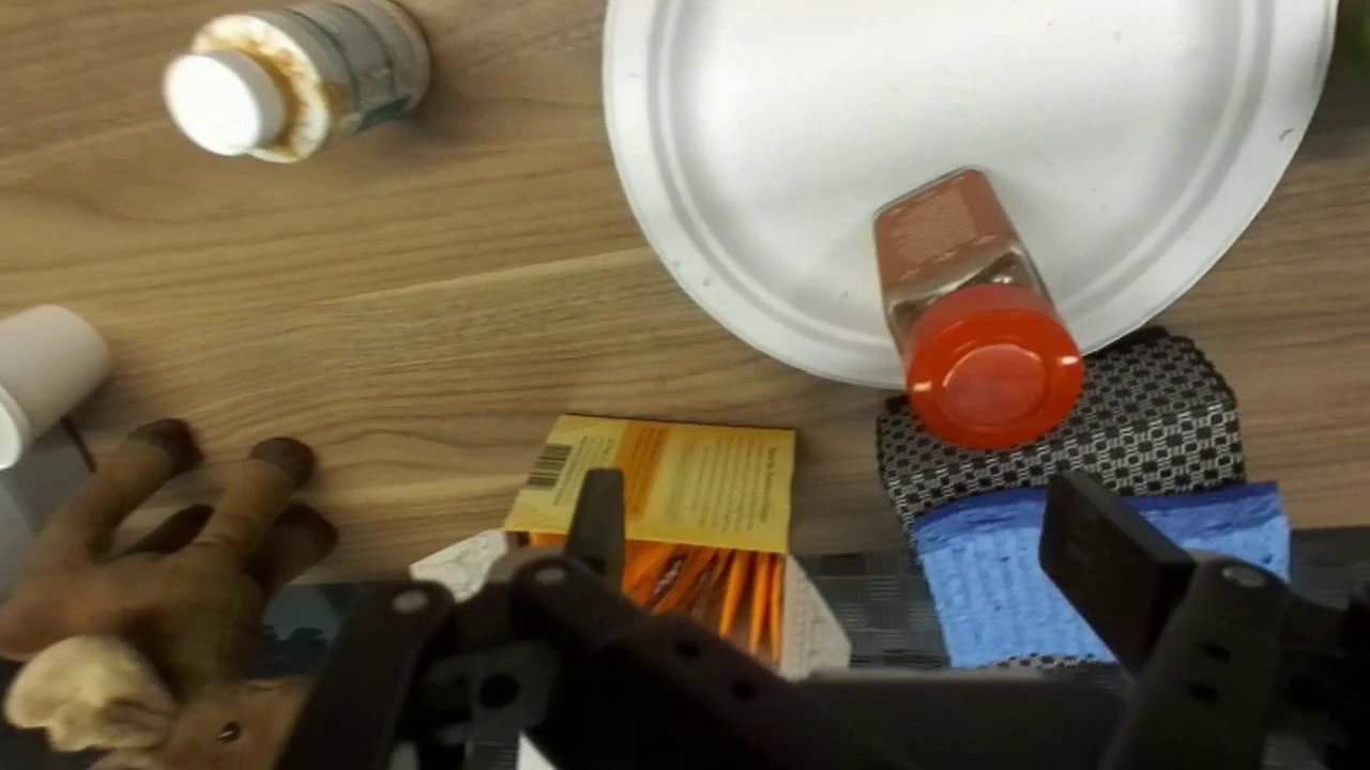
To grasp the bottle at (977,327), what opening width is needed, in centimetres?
I'd say 4.1 cm.

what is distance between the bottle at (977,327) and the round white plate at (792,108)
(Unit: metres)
Looks like 0.123 m.

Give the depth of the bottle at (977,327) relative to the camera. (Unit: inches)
7.7 in, roughly.

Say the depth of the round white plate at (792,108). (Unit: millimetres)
It's roughly 278 mm from the lens.

